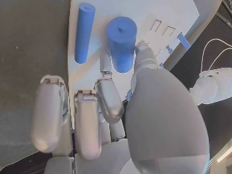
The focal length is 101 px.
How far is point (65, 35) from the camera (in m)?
0.087
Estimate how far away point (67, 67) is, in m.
0.114
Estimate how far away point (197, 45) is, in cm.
64.2
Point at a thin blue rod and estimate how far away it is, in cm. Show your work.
Location: (84, 32)
Edges: (79, 63), (87, 3)
Size in the image = √((87 − 79)² + (63 − 3)²) = 61 px
Real size ≈ 4.9 cm
Distance = focal length × real size / size in the image = 101 × 4.9 / 61 = 8.1 cm
